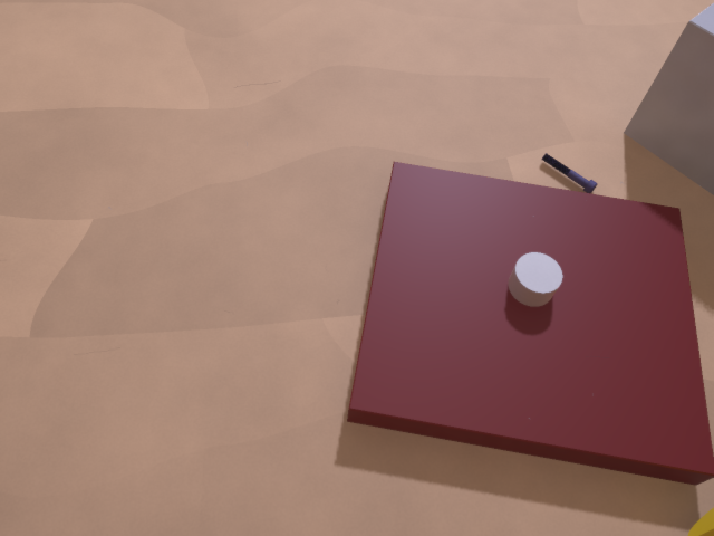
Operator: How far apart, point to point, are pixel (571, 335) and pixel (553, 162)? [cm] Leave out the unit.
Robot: 10
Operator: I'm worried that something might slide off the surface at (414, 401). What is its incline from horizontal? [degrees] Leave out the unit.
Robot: 0
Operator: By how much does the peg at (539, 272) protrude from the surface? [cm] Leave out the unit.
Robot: 1
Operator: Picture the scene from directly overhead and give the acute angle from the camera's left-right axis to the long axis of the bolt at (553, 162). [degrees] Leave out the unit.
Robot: 43
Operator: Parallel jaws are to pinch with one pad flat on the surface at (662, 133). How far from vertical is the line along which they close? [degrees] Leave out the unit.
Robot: 90
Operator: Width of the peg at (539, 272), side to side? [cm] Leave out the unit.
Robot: 2
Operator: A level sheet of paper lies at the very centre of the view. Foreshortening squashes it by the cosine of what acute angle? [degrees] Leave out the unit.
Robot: 32
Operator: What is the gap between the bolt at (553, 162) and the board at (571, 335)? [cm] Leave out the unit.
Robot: 1
